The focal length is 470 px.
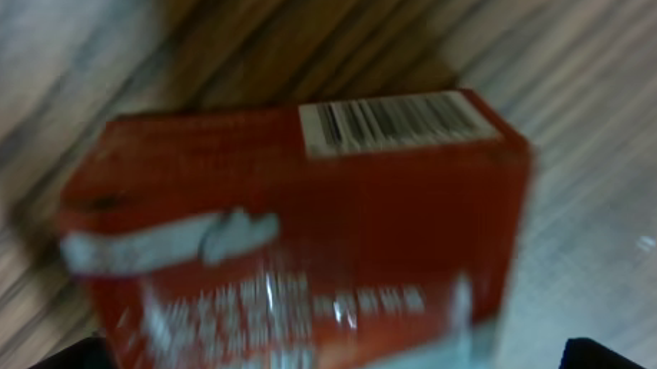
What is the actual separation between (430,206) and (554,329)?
89mm

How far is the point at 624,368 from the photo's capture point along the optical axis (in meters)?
0.07

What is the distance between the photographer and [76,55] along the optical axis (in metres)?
0.08

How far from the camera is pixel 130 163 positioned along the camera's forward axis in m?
0.07

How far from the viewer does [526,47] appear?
9.3 cm

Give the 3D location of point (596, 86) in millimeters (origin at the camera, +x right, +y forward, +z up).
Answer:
(57, 99, 21)

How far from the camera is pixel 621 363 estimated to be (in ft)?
0.25

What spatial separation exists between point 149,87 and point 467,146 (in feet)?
0.19

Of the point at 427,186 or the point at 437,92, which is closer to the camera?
the point at 427,186

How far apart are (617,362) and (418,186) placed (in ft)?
0.15

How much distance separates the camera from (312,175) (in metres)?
0.07

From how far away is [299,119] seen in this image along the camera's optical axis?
8.4 centimetres

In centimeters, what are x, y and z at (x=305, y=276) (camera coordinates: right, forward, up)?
(-0.4, 7.4, -1.5)

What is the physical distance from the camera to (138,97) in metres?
0.09

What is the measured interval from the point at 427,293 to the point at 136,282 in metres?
0.05

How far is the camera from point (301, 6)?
8.4cm

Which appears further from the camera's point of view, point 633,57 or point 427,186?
point 633,57

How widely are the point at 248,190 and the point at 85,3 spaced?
1.77 inches

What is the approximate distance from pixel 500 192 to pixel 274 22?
4.9cm

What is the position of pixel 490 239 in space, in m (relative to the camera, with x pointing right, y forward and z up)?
(0.026, 0.074, -0.009)
